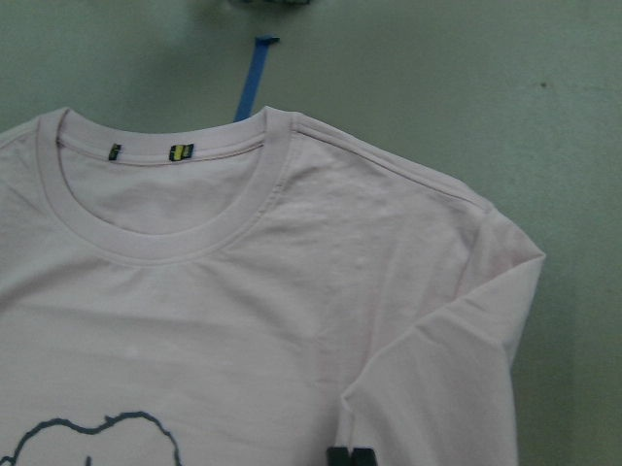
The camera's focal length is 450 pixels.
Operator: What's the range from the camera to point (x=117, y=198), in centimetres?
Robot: It's about 29.9 cm away.
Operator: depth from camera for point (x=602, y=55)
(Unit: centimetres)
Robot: The depth is 27.5 cm.
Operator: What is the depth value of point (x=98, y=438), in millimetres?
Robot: Maybe 251 mm.
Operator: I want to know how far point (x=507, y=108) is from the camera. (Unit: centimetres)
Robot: Close to 27.4 cm.
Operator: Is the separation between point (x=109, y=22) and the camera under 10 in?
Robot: No
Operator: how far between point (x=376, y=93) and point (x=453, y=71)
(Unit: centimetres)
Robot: Close to 5.1 cm.
